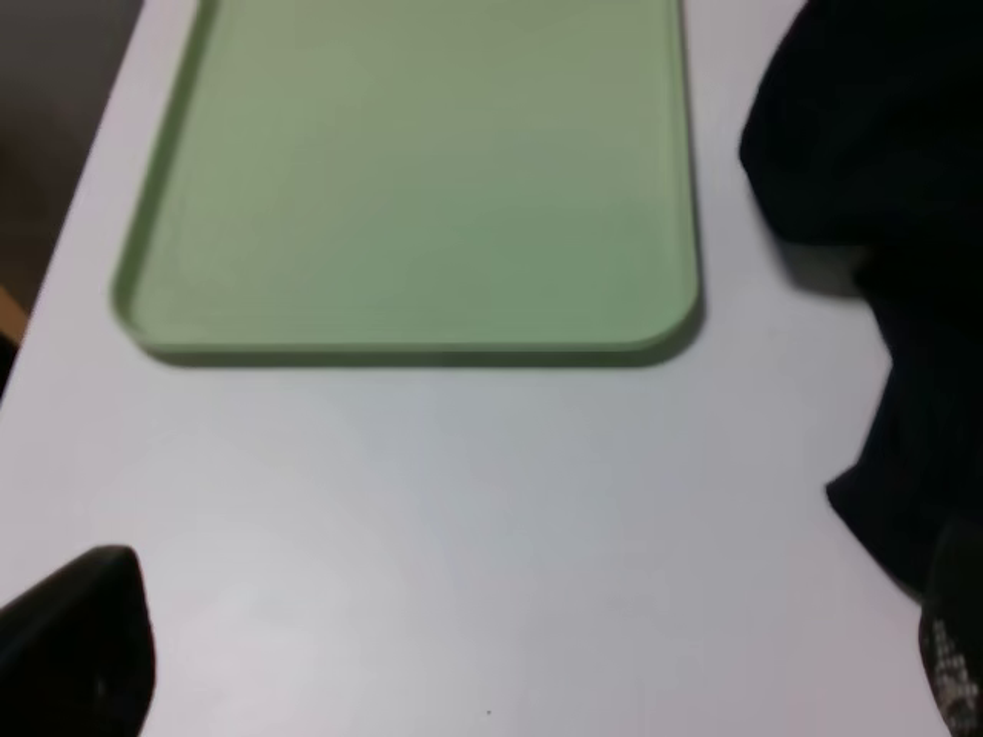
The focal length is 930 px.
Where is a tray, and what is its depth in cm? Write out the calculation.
Position in the image: (413, 168)
Endpoints: (145, 182), (691, 182)
Apparent span = 691 - 145 = 546 px
Real span ≈ 26.8 cm
Depth = focal length × real span / apparent span = 930 × 26.8 / 546 = 45.6 cm
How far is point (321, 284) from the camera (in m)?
0.44
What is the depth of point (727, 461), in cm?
37.8
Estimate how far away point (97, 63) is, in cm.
83.7
